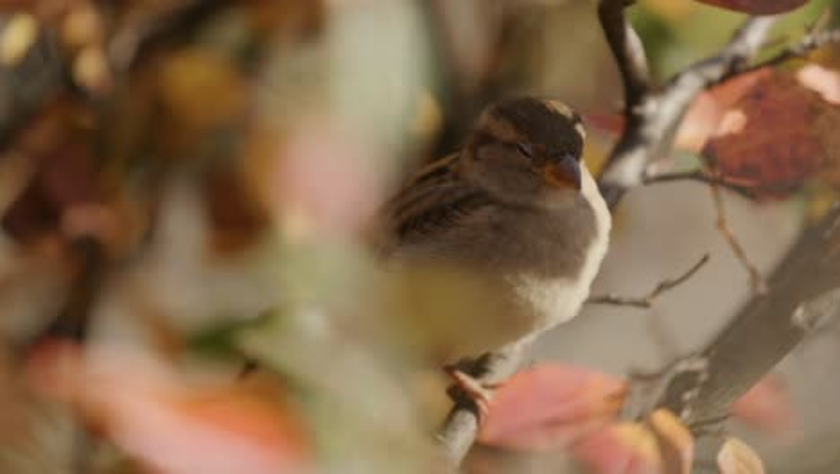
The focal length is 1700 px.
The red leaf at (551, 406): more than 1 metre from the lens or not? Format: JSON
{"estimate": false}
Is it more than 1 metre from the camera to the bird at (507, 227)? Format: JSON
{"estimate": false}
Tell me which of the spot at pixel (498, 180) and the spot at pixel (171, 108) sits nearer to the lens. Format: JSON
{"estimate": "spot at pixel (498, 180)"}
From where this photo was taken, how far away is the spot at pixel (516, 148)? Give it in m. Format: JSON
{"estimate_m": 0.611}
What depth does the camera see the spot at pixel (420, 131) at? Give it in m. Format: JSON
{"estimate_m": 0.681}
